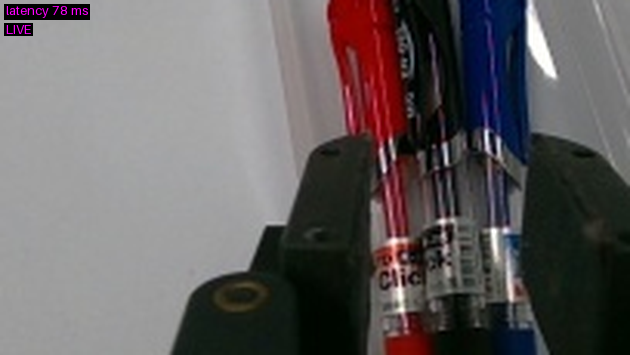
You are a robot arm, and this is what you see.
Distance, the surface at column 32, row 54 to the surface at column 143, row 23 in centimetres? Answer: 3.0 centimetres
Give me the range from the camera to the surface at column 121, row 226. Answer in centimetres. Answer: 16.4 centimetres
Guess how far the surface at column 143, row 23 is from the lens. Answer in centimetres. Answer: 17.9 centimetres
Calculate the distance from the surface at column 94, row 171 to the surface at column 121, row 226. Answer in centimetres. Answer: 1.6 centimetres
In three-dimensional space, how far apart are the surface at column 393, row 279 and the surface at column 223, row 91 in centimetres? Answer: 6.6 centimetres
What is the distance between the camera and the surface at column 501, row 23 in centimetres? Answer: 15.4 centimetres
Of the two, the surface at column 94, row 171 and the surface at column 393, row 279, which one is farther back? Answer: the surface at column 94, row 171
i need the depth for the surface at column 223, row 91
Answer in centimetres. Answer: 17.0 centimetres
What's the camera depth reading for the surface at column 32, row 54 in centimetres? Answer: 18.0 centimetres
